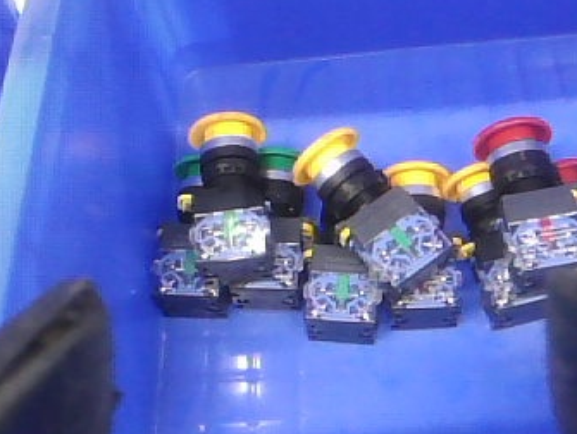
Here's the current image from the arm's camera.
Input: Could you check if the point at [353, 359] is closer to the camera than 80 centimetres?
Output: yes
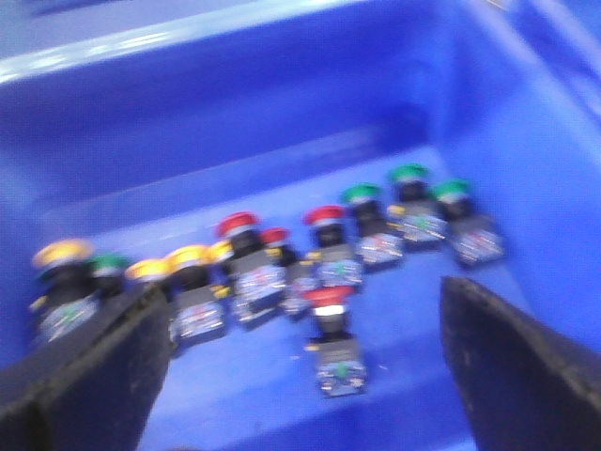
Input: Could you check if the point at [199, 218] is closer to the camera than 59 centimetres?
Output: yes
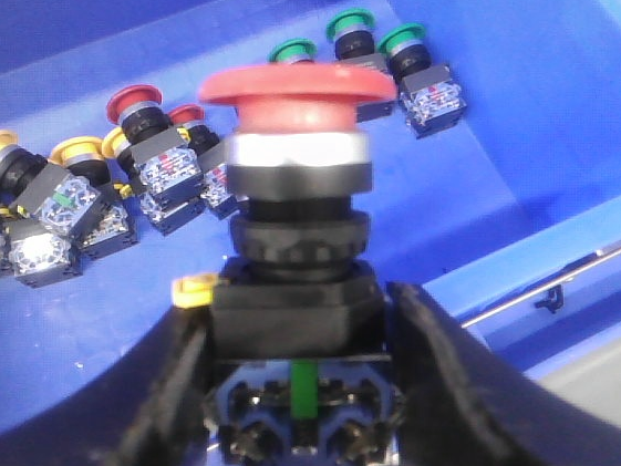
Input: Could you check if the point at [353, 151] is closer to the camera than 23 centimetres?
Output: yes
